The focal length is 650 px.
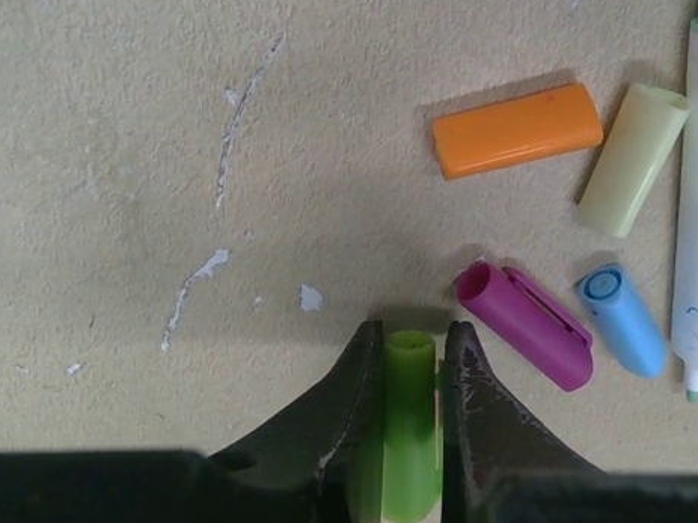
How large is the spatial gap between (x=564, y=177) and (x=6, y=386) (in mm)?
129

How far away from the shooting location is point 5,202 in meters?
0.13

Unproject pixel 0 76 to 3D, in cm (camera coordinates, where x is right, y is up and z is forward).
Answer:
(-5.6, 3.1, 11.5)

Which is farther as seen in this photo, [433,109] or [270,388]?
[270,388]

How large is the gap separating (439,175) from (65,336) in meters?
0.09

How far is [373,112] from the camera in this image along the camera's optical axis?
121 millimetres

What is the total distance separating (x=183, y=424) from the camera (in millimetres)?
167

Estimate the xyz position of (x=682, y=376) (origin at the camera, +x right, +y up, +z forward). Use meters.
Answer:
(0.093, -0.033, 0.171)

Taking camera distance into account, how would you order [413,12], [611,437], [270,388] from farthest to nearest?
1. [611,437]
2. [270,388]
3. [413,12]

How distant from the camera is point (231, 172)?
0.417ft

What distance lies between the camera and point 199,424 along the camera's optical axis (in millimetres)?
167

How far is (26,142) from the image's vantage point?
0.400 ft

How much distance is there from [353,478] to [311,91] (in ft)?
0.22

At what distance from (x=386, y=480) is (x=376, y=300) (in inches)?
1.50

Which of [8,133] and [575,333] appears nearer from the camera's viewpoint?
[8,133]

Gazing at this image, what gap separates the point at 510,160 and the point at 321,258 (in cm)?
4.6

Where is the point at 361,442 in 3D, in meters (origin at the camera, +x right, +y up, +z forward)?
(0.002, -0.024, 0.087)

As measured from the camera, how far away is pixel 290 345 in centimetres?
15.4

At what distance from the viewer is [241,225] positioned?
0.441 feet

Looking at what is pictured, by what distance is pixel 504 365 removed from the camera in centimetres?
16.3

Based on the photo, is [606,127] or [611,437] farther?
[611,437]

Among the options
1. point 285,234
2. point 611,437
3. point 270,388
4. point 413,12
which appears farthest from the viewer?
point 611,437

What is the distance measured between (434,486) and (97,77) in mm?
99
